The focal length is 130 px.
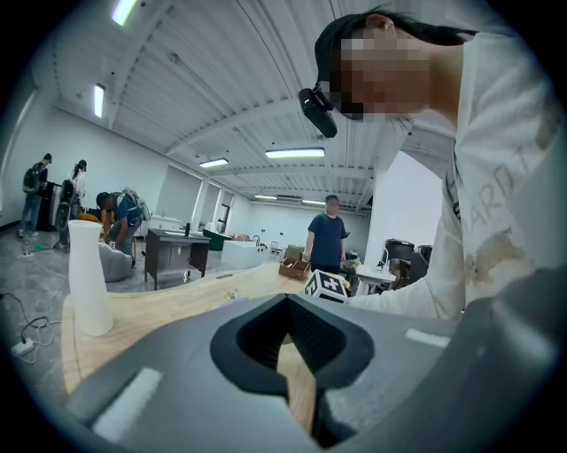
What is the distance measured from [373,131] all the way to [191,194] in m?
5.40

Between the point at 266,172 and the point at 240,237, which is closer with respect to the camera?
the point at 266,172

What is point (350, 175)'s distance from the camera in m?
2.87

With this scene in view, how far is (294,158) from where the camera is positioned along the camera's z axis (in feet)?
9.93

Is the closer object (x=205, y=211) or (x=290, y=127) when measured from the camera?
(x=290, y=127)

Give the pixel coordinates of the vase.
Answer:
[87,279]

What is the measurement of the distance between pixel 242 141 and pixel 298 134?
50.29 inches

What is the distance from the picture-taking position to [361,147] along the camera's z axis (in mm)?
2070

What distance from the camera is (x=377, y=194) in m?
2.27

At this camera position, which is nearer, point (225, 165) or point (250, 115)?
point (250, 115)

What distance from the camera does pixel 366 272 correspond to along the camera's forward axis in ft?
4.86

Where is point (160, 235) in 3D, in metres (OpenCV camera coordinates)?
(-1.391, 0.089, 1.184)

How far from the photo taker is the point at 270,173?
12.117 feet

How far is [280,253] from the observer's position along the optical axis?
5.43 metres

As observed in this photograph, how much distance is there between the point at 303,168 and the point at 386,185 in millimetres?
2017

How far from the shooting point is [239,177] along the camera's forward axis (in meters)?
4.55

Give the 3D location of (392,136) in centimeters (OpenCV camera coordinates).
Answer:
(148.4, -126.9, 134.2)

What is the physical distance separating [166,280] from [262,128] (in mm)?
3097
